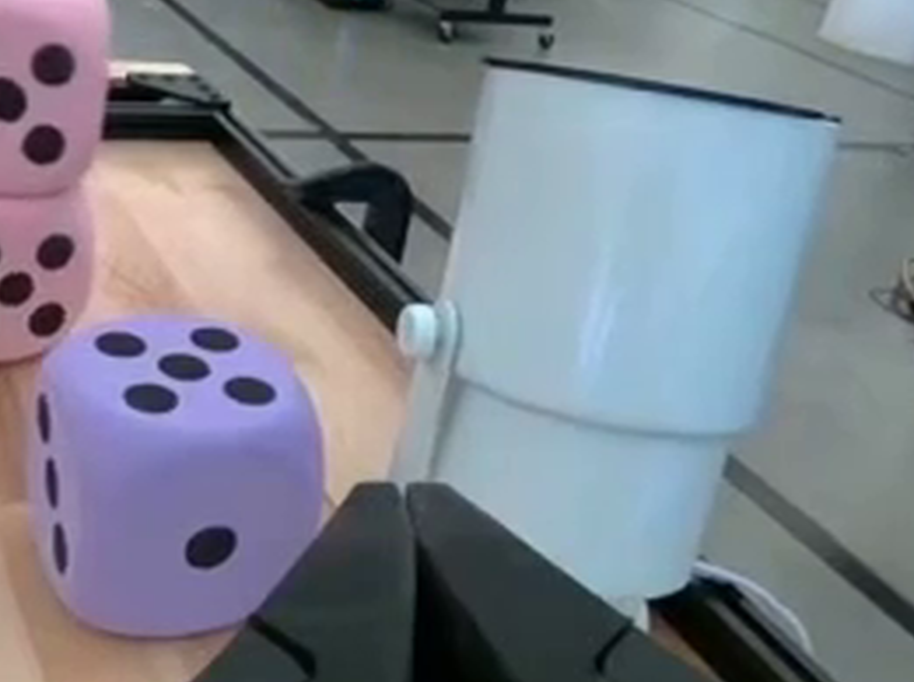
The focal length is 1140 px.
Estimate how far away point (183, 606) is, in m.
0.362
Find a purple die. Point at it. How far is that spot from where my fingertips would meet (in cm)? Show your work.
Where the fingertips would meet: pixel (407, 525), depth ≈ 10.9 cm
Purple die: pixel (173, 431), depth ≈ 33.8 cm
Ahead = object depth - fingertip depth = 33.8 - 10.9 = 22.9 cm
Right of the fingertips ≈ -4.7 cm
Down from the fingertips ≈ 1.1 cm
Straight-line distance = √(ahead² + right² + down²) = √(22.9² + (-4.7)² + 1.1²) = 23.4 cm
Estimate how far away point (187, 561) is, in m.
0.354
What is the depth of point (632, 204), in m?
0.307
